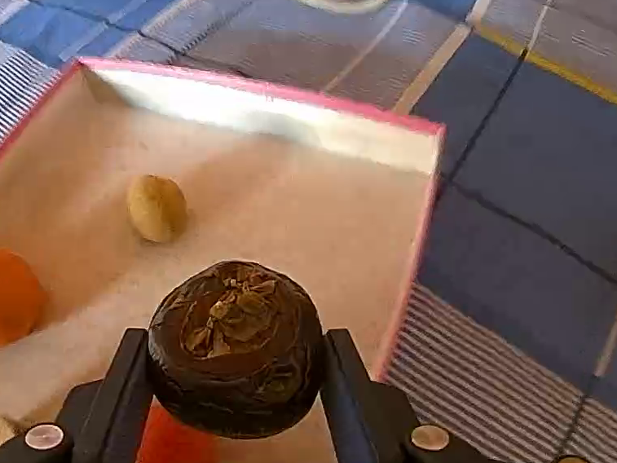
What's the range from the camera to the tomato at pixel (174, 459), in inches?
5.3 inches.

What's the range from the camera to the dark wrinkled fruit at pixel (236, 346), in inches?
4.1 inches.

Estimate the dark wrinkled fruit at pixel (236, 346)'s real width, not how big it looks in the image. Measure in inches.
1.5 inches.

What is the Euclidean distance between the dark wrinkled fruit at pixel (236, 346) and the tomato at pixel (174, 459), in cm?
5.8 centimetres.

